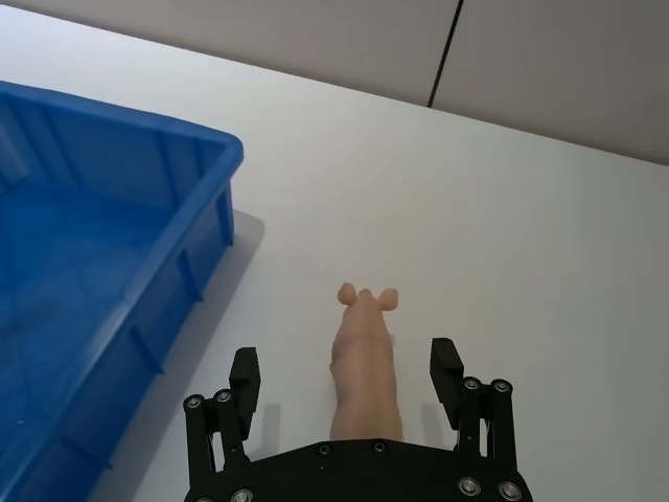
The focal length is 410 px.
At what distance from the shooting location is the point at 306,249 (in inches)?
11.29

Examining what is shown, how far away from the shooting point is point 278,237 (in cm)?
29.1

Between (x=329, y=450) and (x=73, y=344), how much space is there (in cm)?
17.6

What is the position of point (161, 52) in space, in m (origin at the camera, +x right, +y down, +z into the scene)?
(-0.187, -0.216, 0.445)

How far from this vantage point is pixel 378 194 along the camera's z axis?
33.4cm

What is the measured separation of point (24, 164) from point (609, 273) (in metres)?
0.429

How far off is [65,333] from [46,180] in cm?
13.0

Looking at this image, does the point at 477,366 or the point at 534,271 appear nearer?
the point at 477,366

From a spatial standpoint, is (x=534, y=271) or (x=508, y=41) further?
(x=508, y=41)

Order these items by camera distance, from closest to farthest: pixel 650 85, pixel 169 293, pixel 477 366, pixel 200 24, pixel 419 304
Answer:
pixel 169 293
pixel 477 366
pixel 419 304
pixel 650 85
pixel 200 24

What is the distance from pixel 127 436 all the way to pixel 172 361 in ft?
0.136

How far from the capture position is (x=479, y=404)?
0.144 meters

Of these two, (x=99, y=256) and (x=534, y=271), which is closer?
(x=99, y=256)

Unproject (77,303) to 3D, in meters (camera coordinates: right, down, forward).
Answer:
(-0.148, 0.030, 0.237)

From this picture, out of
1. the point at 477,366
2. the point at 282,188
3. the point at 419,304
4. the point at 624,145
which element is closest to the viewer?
the point at 477,366

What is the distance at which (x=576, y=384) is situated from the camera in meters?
0.241

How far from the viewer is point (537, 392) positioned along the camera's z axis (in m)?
0.235

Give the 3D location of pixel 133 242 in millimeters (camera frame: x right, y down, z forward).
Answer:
(-131, -6, 269)

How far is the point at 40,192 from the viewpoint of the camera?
0.943ft

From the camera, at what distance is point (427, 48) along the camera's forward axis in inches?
15.68

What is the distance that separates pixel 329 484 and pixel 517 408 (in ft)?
0.538

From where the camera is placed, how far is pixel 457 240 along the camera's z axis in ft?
1.015

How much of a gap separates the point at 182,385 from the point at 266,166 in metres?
0.190
